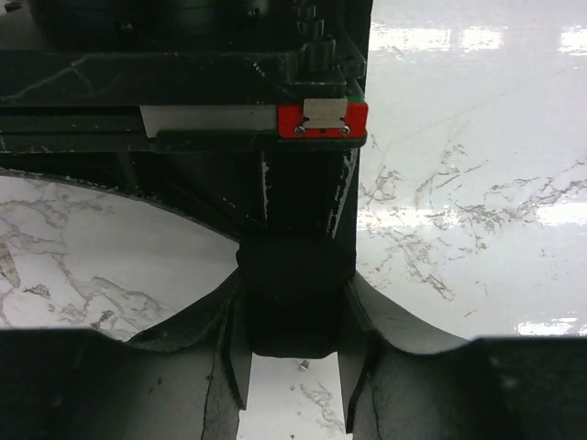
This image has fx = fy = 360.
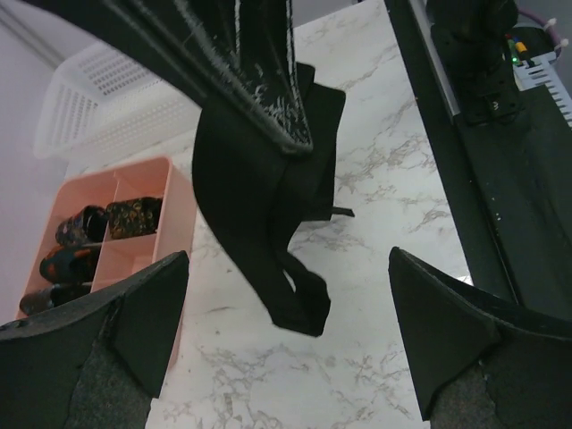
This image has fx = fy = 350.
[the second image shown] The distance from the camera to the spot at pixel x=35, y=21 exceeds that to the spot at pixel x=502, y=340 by 24.3 in.
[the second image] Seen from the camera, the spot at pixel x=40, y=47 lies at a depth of 28.2 in.
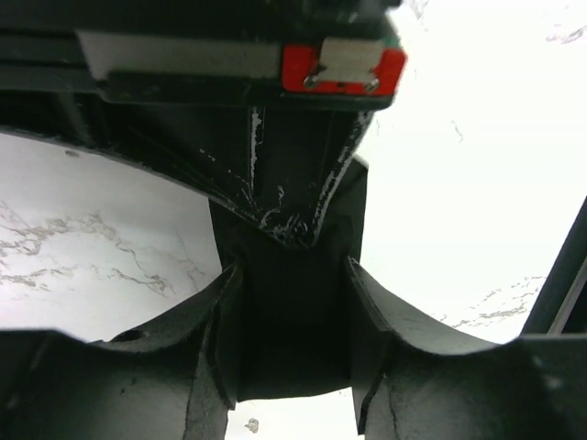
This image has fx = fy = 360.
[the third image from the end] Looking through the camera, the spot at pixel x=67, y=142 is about 3.4 in away.
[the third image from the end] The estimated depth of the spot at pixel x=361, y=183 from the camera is 6.3 in.
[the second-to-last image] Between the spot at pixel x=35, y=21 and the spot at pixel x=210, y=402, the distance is 30.8 in.
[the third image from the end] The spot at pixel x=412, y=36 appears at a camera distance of 5.8 in.
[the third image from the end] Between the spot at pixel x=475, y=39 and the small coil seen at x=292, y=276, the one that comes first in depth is the small coil seen at x=292, y=276.
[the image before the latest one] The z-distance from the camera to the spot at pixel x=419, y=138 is 18.7 in.
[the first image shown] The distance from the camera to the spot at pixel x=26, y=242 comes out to 6.2 in.
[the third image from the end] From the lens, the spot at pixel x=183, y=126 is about 3.1 in away.
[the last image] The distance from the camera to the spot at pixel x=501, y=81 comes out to 6.0 in.
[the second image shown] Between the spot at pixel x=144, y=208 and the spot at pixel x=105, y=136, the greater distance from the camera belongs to the spot at pixel x=105, y=136.
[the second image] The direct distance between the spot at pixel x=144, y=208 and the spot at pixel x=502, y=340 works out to 19.0 in.
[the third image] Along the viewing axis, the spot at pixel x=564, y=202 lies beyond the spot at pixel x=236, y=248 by 1.4 in.
